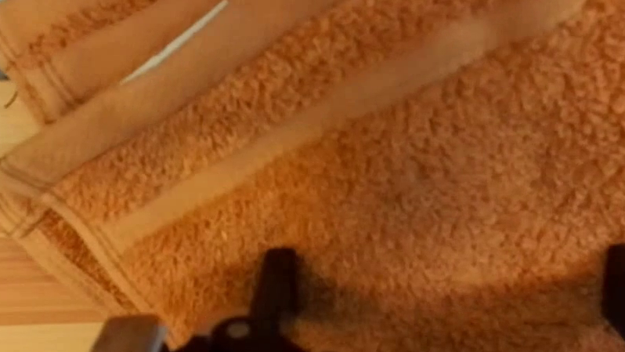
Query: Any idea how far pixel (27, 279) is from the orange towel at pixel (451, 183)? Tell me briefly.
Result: About 134 mm apart.
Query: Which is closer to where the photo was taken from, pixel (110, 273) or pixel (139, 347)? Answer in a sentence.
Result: That's pixel (139, 347).
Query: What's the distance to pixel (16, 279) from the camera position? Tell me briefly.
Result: Close to 185 mm.
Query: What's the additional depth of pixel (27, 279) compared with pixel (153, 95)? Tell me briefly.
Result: Estimated 31 mm.
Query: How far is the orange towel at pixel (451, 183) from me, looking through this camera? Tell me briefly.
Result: Somewhere near 147 mm.
